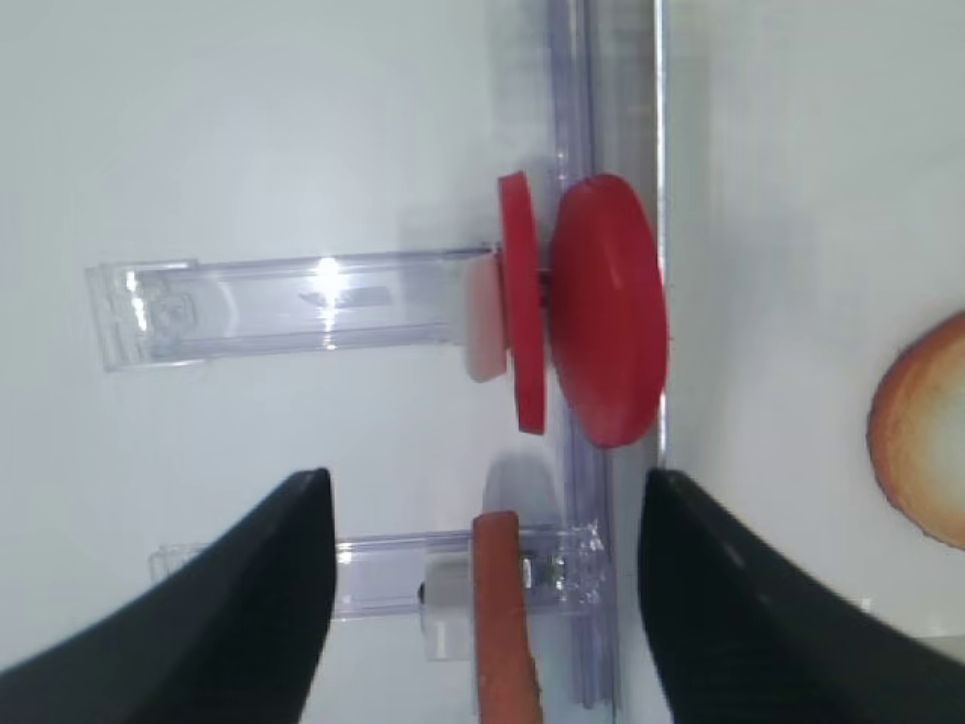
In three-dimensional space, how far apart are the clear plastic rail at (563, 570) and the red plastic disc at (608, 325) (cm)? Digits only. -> 13.9
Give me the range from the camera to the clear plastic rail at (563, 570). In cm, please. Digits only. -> 30.2
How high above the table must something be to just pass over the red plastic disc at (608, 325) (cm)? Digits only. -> 7.9
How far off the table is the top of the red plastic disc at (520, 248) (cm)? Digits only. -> 8.0
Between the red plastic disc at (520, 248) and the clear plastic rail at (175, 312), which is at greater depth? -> clear plastic rail
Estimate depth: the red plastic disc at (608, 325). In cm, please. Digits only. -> 20.4
